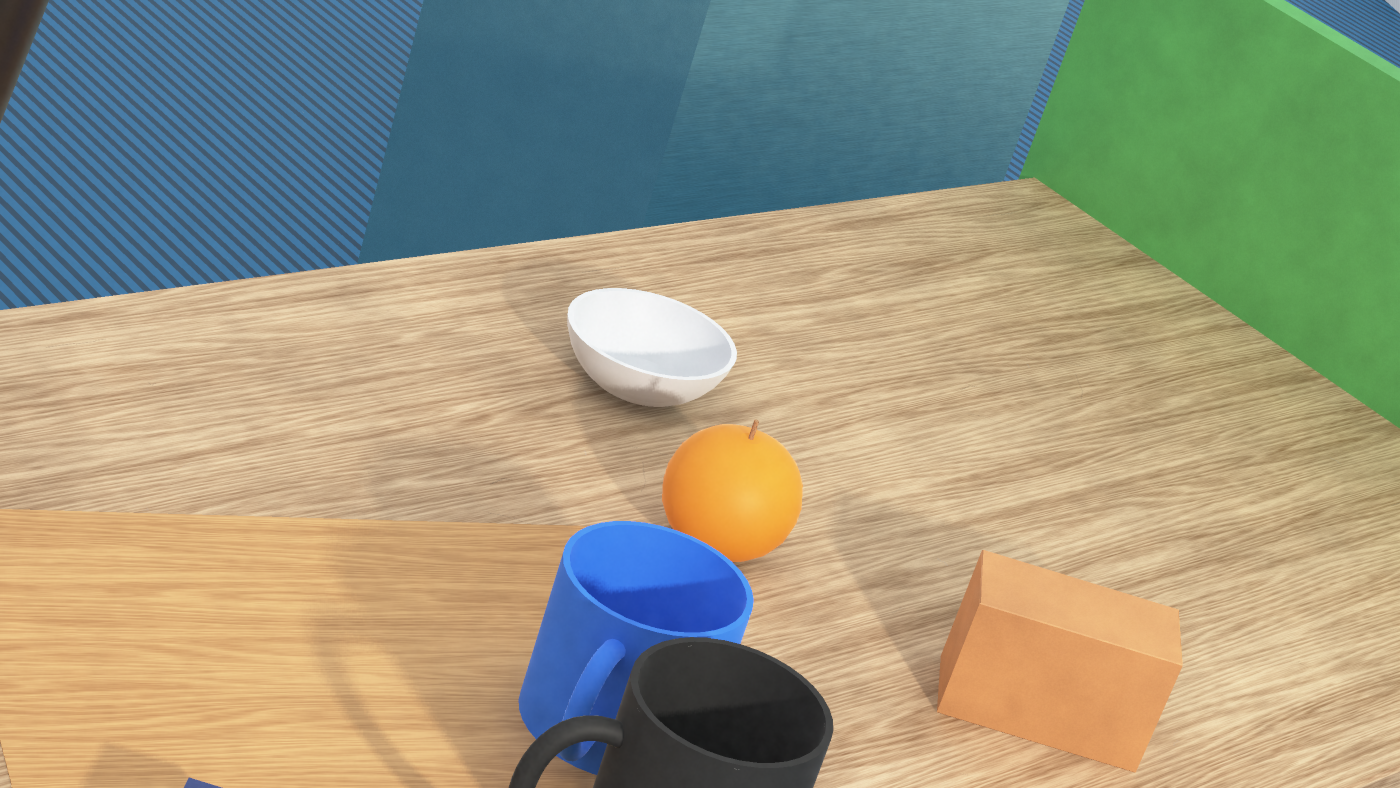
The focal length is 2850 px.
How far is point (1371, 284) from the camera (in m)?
1.753
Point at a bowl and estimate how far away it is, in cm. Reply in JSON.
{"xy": [648, 346], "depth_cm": 154.9}
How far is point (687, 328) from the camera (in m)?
1.548
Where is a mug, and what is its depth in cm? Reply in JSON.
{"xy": [609, 643], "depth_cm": 118.0}
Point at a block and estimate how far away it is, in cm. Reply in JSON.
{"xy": [1059, 661], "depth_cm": 131.3}
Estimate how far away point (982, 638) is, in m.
1.312
